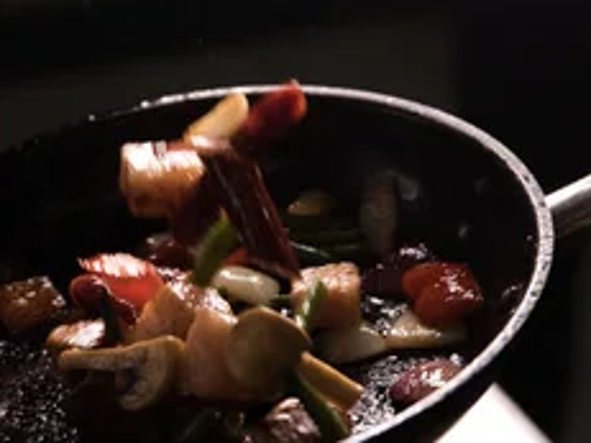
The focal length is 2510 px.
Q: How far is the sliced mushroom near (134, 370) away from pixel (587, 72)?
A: 83.2 centimetres.
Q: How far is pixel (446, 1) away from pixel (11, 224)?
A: 72.9 centimetres.
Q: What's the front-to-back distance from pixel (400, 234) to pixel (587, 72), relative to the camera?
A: 66.4 centimetres.
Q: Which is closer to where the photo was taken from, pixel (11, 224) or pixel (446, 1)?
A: Pixel (11, 224).
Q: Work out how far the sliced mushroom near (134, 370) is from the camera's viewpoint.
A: 93.2 centimetres.
